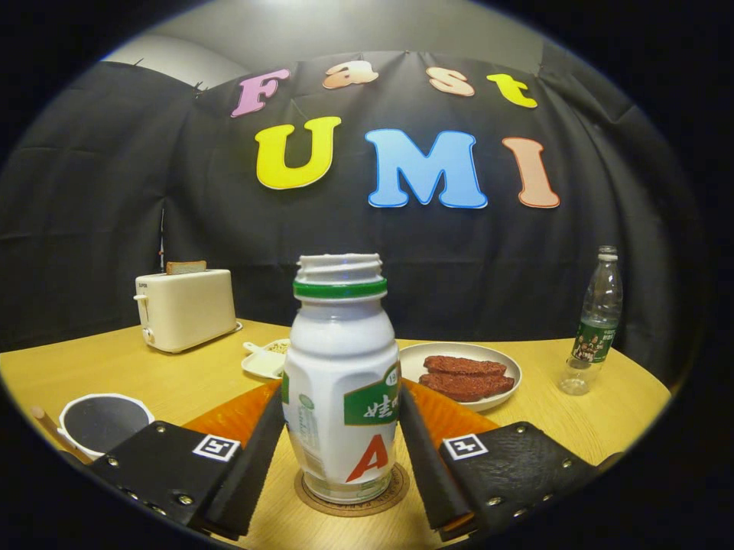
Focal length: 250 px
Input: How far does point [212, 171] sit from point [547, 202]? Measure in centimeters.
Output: 130.4 centimeters
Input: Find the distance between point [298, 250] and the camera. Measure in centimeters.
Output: 78.9 centimeters
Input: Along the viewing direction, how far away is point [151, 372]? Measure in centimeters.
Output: 27.9 centimeters
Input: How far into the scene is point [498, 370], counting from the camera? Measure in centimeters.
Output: 27.3 centimeters
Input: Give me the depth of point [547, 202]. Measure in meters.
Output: 0.610 meters
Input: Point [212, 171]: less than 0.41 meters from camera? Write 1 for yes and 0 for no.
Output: 0
